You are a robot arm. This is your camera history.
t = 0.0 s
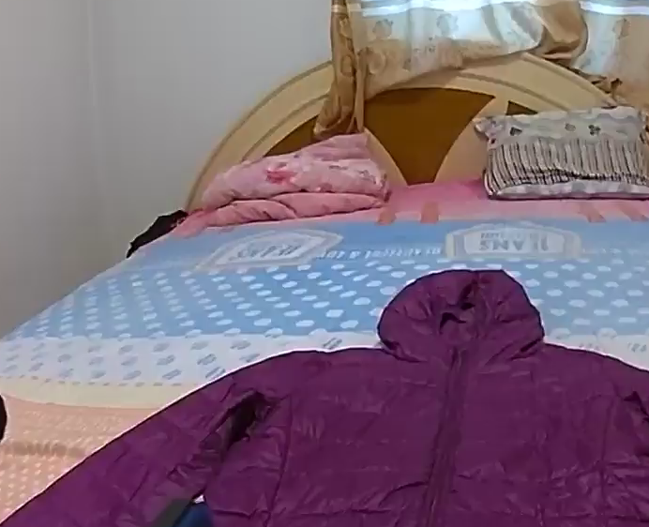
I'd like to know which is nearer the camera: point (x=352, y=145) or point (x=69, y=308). point (x=69, y=308)
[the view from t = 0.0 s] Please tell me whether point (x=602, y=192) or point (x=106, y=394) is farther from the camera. point (x=602, y=192)
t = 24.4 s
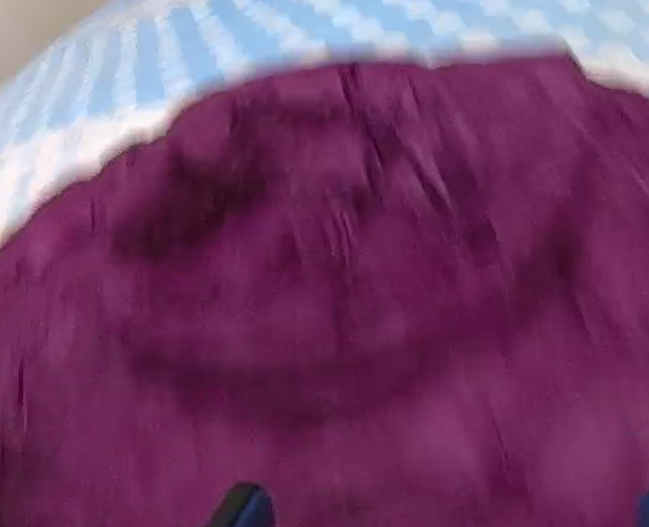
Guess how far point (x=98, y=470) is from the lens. 0.20 m
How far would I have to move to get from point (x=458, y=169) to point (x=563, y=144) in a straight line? 0.05 m
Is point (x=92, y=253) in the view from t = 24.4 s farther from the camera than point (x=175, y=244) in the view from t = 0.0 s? no
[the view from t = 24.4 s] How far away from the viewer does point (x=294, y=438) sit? 0.18 m
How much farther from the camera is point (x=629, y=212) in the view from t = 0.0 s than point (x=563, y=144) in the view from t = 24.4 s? 1.21 m
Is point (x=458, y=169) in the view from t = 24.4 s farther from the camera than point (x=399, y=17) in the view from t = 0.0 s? no
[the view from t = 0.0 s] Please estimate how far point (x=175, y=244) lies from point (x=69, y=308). 0.48 m
